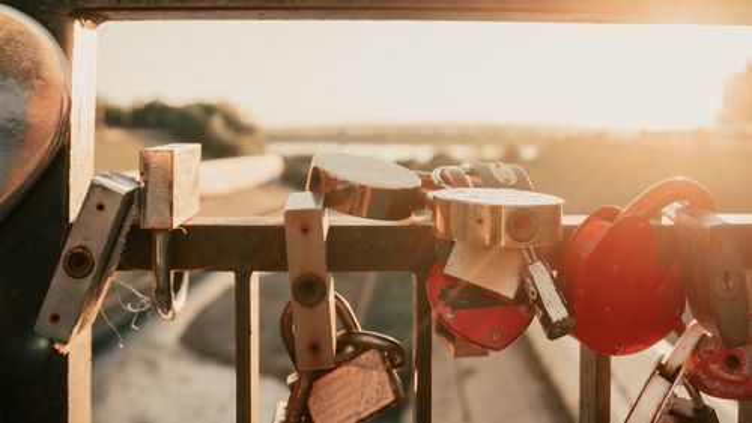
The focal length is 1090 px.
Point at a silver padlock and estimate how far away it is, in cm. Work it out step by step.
Pixel: (89, 259)
Edges: (54, 340), (124, 175)
Apparent size = sqrt((124 - 54)^2 + (340 - 175)^2) = 179 px
True size: about 8.0 cm
Distance from the camera = focal length * true size / apparent size = 1090 * 8.0 / 179 = 48.7 cm
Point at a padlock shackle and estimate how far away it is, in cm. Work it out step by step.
Pixel: (670, 196)
Edges: (624, 208), (707, 191)
Apparent size = sqrt((707 - 624)^2 + (208 - 191)^2) = 85 px
True size: about 3.8 cm
Distance from the camera = focal length * true size / apparent size = 1090 * 3.8 / 85 = 48.7 cm
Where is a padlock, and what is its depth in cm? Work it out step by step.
Pixel: (626, 273)
Edges: (597, 351), (664, 181)
Apparent size = sqrt((664 - 597)^2 + (351 - 181)^2) = 183 px
True size: about 8.0 cm
Distance from the camera = focal length * true size / apparent size = 1090 * 8.0 / 183 = 47.7 cm
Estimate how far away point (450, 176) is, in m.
0.514
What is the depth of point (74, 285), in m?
0.479
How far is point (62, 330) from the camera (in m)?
0.474
